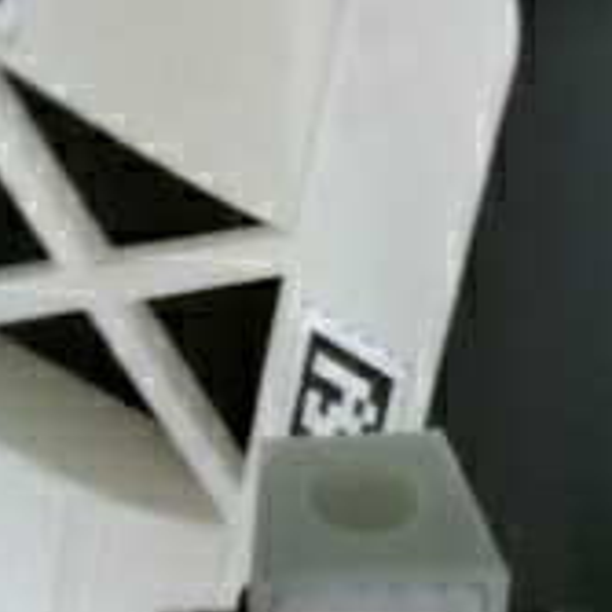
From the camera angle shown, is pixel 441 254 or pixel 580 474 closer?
pixel 441 254

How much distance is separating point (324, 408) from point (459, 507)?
0.186 ft

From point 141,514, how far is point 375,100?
6.9 centimetres

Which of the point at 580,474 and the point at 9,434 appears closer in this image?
the point at 9,434

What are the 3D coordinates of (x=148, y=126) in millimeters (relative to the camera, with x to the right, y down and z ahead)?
(-30, -19, 114)

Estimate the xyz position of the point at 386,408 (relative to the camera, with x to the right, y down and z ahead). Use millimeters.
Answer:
(18, 13, 125)

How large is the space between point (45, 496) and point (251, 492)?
0.042 m

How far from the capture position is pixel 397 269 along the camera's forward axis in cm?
12.1

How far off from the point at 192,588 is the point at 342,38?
0.073 metres

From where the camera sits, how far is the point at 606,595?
0.509 feet

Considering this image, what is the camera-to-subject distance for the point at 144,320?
0.127 m

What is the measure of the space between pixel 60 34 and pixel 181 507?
2.29 inches

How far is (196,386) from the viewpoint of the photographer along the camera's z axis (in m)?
0.133

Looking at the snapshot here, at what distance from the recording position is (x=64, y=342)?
143 millimetres

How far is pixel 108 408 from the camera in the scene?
139mm

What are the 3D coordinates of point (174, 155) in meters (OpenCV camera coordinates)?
(-0.026, -0.016, 0.115)

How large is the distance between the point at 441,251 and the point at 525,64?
3.9 centimetres

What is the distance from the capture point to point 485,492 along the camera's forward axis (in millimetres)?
151

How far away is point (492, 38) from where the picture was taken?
0.116 metres

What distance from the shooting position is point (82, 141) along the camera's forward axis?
13.8cm
